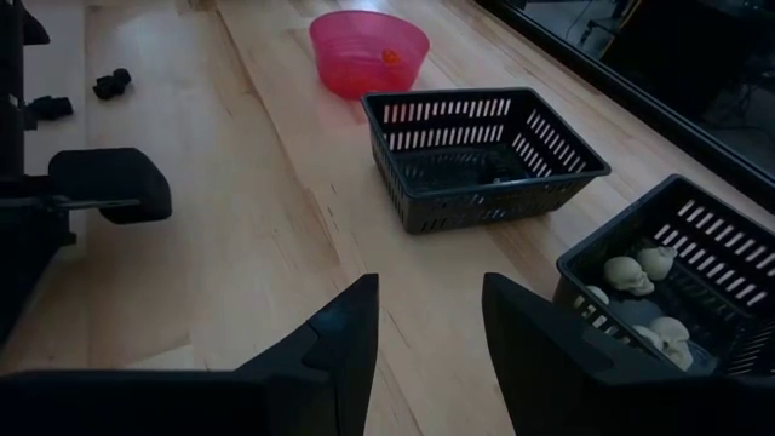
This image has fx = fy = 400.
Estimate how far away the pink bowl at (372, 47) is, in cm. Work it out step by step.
Real size ≈ 11.4 cm
Opposite edges: (317, 60), (429, 41)
Apparent size = √((429 − 317)² + (60 − 41)²) = 114 px
Depth = focal length × real size / apparent size = 400 × 11.4 / 114 = 40.0 cm
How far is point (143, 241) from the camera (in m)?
0.243
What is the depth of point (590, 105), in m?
0.447
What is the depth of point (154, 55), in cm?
38.8
